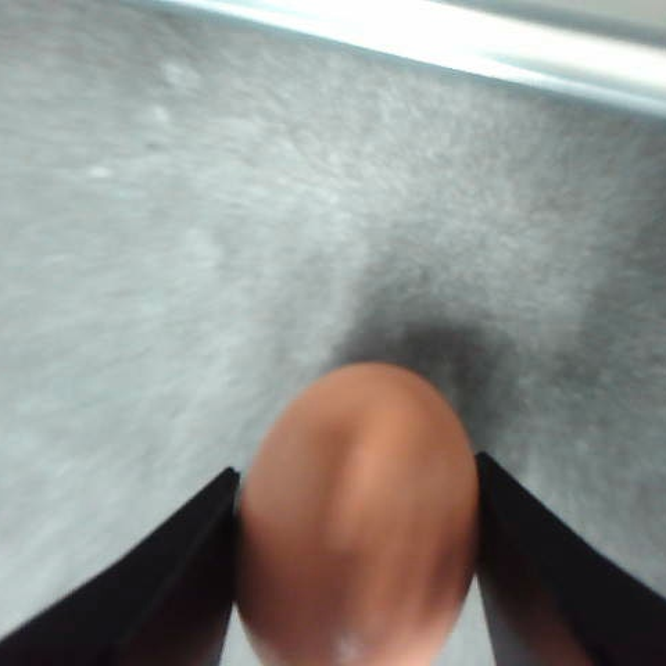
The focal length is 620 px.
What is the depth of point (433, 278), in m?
0.142
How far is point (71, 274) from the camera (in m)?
0.158
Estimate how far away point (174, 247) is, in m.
0.153
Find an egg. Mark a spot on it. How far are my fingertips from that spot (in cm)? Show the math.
Where the fingertips would meet: pixel (357, 481), depth ≈ 12.3 cm
Egg: pixel (358, 548), depth ≈ 9.0 cm
Forward = object depth - fingertip depth = 9.0 - 12.3 = -3.3 cm
Right of the fingertips ≈ 0.0 cm
Down from the fingertips ≈ 0.2 cm
Straight-line distance = √(forward² + right² + down²) = √((-3.3)² + 0.0² + 0.2²) = 3.3 cm
